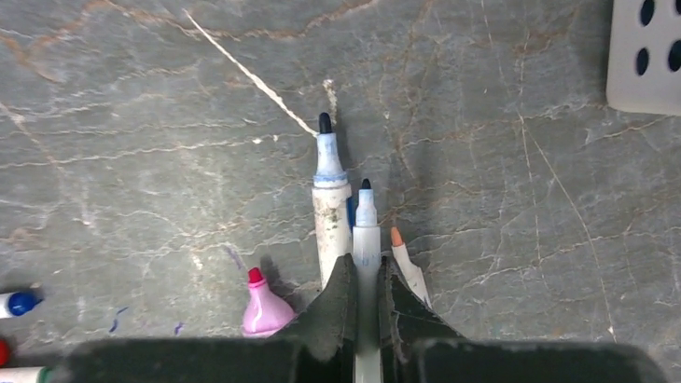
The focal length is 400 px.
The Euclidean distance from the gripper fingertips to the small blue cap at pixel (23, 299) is 14 centimeters.
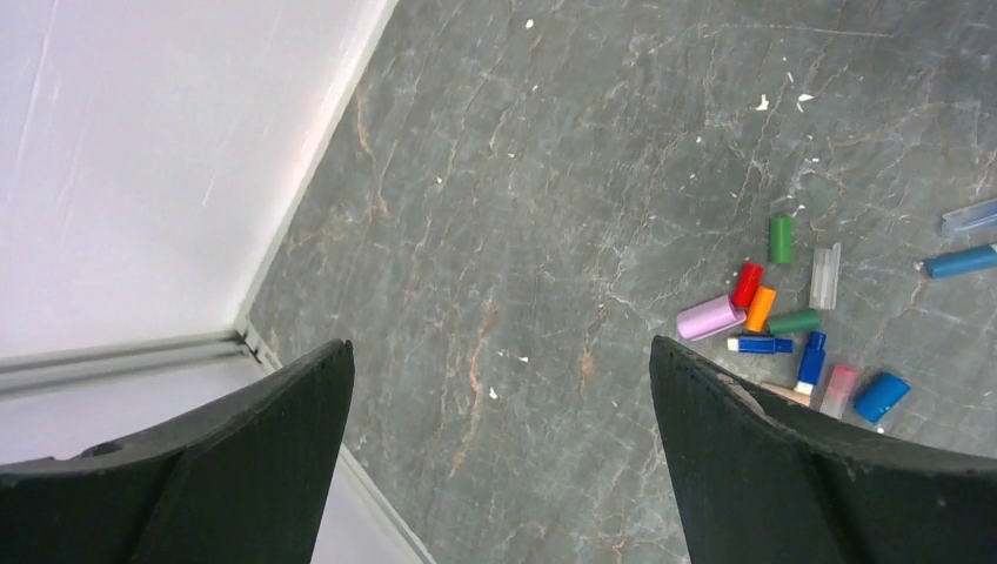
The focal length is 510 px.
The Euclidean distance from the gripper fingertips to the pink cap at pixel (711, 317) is 25 centimeters.
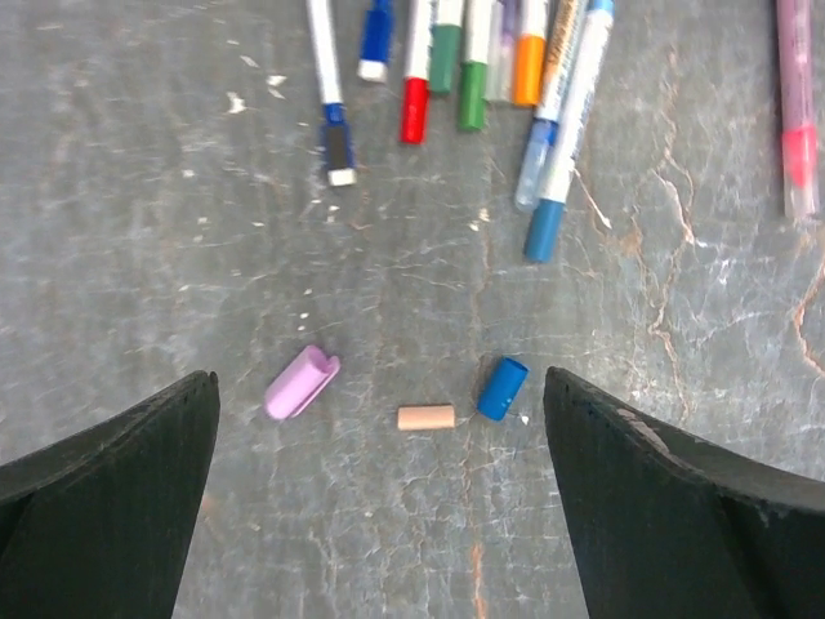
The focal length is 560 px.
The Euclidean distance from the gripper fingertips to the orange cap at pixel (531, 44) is 19 centimeters.
